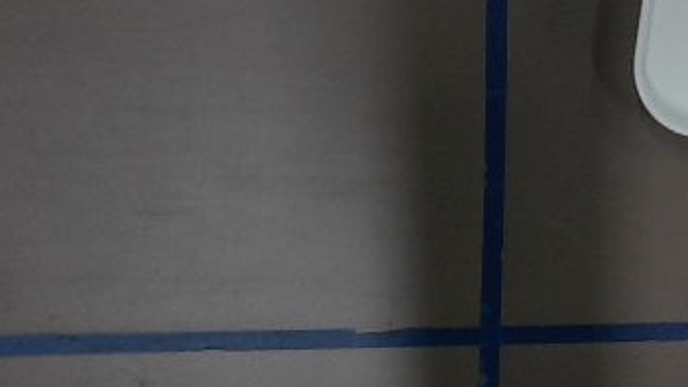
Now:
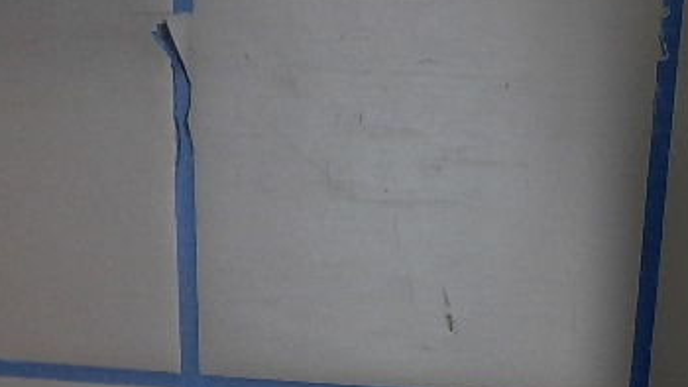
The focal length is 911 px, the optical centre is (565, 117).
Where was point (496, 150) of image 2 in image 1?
out of view
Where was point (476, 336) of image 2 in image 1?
out of view
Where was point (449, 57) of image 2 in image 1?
out of view
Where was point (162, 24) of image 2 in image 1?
out of view
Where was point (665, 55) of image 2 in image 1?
out of view
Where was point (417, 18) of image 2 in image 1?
out of view
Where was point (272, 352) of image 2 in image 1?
out of view
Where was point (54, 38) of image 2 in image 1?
out of view
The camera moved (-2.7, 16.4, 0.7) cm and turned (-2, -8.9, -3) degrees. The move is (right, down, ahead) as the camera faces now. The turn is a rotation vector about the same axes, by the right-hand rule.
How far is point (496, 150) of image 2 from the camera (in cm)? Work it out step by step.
Match in image 1: out of view, so can't triangulate
Depth by eye ≈ 46.3 cm
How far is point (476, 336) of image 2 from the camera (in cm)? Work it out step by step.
Match in image 1: out of view, so can't triangulate
Depth by eye ≈ 48.5 cm
